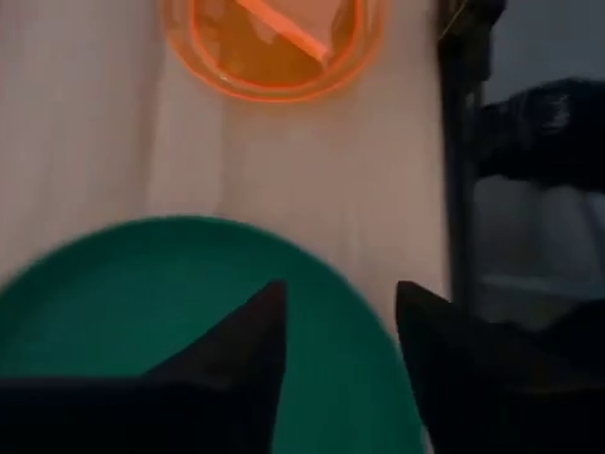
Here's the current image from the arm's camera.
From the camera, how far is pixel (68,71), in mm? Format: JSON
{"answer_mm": 273}
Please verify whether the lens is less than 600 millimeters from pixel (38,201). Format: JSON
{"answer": true}
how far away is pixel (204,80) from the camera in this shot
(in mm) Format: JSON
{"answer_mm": 277}
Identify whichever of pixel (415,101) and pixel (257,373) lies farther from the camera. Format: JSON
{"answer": "pixel (415,101)"}
